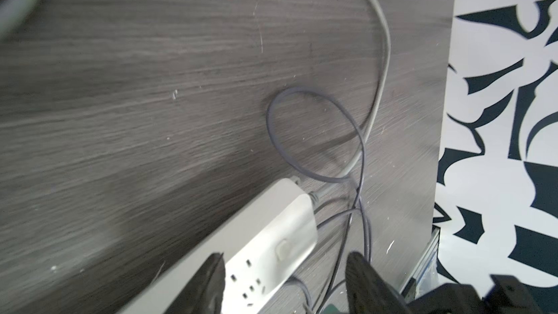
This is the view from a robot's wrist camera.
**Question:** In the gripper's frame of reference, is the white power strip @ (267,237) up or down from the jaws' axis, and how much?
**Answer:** It's 38 millimetres down.

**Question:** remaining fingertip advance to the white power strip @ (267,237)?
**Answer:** 47 millimetres in the pointing direction.

